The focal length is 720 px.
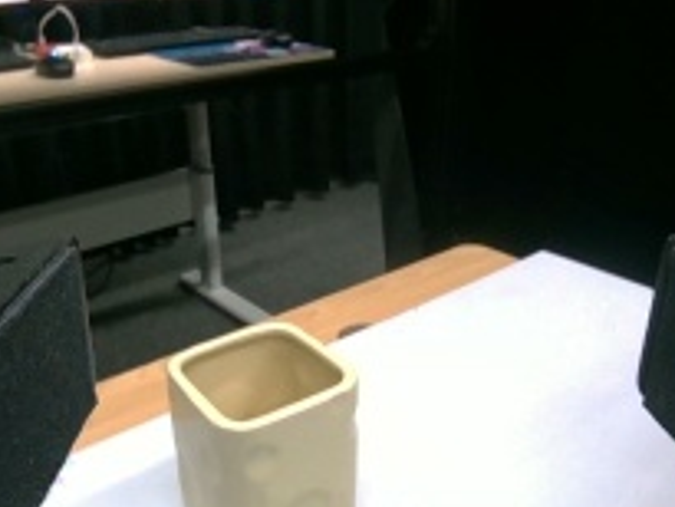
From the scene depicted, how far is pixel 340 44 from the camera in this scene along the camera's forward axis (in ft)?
8.954

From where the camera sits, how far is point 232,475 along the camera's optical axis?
1.080 ft

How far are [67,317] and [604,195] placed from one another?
129.0cm

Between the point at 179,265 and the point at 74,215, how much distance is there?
1.767ft

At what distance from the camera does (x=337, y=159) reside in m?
2.899

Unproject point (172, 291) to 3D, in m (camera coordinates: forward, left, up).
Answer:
(2.141, 0.497, -0.115)

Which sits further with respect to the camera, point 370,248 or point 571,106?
point 370,248

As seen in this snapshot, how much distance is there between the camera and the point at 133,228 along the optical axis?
1930mm

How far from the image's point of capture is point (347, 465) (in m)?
0.366

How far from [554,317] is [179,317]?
1488 millimetres

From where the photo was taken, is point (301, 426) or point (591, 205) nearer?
point (301, 426)

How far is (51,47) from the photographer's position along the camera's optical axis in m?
1.520

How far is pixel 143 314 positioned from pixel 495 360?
62.73 inches

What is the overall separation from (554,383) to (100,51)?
4.359ft

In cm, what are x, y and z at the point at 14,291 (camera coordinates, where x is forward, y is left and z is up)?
(8.5, 3.9, -0.5)

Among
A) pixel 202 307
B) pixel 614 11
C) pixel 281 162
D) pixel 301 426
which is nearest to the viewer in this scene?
pixel 301 426

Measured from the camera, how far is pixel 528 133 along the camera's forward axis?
146.3 centimetres

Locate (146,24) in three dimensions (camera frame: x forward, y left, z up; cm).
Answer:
(220.1, 58.0, 69.0)

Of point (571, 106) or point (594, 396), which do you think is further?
point (571, 106)

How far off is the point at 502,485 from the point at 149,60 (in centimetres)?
127.1

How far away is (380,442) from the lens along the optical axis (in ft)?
1.573

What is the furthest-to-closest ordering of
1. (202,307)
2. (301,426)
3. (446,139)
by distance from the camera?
(202,307)
(446,139)
(301,426)

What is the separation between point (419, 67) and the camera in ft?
5.092
